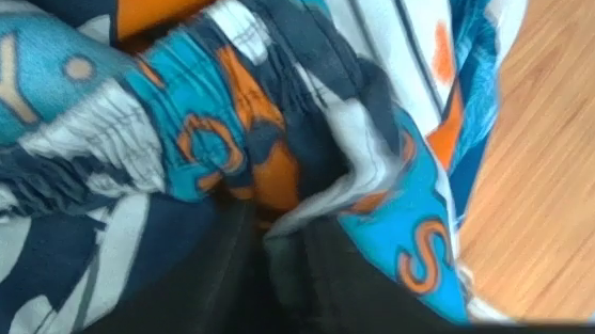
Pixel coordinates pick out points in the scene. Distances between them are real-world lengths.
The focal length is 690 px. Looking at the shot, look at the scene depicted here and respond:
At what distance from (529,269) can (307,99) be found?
0.51m

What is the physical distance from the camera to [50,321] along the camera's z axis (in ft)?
0.48

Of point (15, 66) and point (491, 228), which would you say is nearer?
point (15, 66)

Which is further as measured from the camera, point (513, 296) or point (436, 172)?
point (513, 296)

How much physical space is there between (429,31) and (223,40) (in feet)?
0.21

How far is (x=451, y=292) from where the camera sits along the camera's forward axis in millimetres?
141

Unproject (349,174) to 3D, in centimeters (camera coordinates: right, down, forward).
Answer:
(1.0, 0.1, 13.4)

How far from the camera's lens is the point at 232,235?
0.12 metres

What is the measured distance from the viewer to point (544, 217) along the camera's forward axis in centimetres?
55.4

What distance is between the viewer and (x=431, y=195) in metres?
0.14

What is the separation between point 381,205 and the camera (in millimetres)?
134

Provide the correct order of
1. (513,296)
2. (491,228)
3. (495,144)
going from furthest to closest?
(513,296) → (491,228) → (495,144)

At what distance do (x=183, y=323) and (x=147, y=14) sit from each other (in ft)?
0.28

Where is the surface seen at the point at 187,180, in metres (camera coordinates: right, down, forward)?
(-0.022, 0.003, 0.139)

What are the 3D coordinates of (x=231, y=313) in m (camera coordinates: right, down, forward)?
(-0.009, 0.020, 0.094)

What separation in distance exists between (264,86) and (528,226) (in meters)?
0.46

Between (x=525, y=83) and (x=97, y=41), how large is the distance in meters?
0.36

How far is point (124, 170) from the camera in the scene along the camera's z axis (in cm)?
13.7

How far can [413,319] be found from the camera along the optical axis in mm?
84

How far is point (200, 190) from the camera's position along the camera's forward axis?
140mm

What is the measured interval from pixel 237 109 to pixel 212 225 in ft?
0.07

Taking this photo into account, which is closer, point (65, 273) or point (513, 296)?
point (65, 273)

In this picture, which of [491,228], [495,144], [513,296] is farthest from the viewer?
[513,296]
